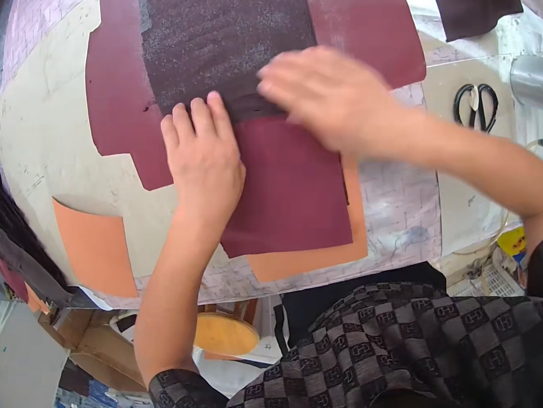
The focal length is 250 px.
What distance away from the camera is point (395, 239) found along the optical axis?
41.5 cm

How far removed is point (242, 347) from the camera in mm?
841

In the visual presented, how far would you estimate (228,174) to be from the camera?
284mm

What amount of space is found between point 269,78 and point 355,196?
230 mm

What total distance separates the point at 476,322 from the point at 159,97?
1.489 ft

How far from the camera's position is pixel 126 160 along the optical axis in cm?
35.5

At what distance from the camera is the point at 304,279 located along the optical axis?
0.462m

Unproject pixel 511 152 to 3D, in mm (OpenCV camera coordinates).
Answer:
(264, -62, 177)

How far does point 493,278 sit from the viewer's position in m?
1.333

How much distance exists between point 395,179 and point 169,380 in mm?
438

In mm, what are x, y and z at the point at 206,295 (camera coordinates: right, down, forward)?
(-141, 189, 491)

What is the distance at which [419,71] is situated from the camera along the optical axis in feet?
0.901

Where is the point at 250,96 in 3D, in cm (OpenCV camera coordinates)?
(-3.1, -14.1, 30.8)

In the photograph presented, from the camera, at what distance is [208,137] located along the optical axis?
0.272m

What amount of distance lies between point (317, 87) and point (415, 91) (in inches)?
7.23

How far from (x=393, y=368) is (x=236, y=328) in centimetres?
71.6

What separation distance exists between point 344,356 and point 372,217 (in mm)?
247

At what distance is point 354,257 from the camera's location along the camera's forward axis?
0.442 meters
